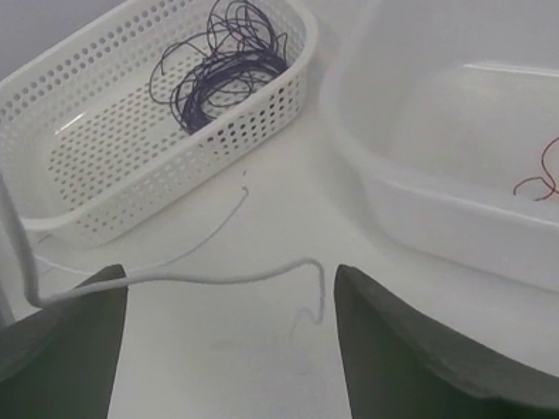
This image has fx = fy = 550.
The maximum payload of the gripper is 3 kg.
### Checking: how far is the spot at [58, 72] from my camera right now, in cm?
61.3 cm

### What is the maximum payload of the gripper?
It is 3 kg.

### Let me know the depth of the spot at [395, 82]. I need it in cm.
52.2 cm

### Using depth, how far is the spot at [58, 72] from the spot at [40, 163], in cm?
10.6 cm

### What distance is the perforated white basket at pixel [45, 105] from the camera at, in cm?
62.5 cm

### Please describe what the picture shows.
The picture shows a perforated white basket holding a tangle of dark wire, a smooth white bin with a thin red wire inside, and a pale cord extending across the foreground.

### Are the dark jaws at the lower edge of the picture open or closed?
The jaws are open, with a gap between them.

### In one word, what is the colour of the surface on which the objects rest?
White

